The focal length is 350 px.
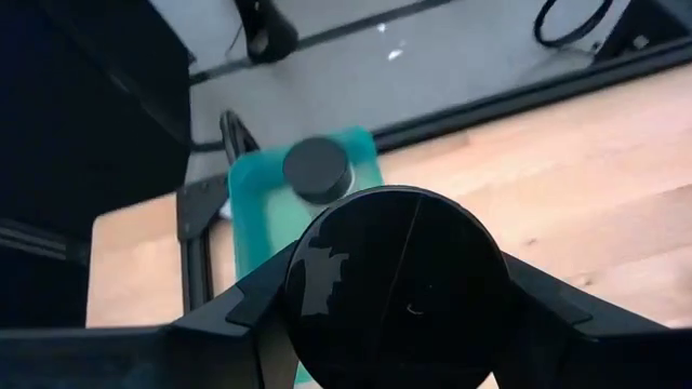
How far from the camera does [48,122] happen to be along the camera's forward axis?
33.78 inches

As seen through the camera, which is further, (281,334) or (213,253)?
(213,253)

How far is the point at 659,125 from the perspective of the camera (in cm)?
32.5

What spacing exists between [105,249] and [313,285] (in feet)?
1.27

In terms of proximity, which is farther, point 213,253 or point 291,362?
point 213,253

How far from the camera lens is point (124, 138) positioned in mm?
1110

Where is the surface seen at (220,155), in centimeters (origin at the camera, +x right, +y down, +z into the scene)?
(-52.9, -17.6, 143.5)

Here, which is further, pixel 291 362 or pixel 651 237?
pixel 651 237

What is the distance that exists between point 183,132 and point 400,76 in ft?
3.04

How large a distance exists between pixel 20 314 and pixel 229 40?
1400mm

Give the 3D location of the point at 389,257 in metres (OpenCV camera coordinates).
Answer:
(0.008, 0.012, 0.072)

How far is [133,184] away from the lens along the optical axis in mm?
1118

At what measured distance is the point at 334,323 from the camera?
73 mm

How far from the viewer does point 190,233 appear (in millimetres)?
332

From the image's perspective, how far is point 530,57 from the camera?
137.9cm

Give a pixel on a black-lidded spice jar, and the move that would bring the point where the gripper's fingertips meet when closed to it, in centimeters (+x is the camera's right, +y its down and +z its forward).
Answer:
(395, 283), offset (-0.1, -0.1, -3.8)

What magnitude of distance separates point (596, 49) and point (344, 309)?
1.69 metres

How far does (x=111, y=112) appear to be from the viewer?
1070 millimetres
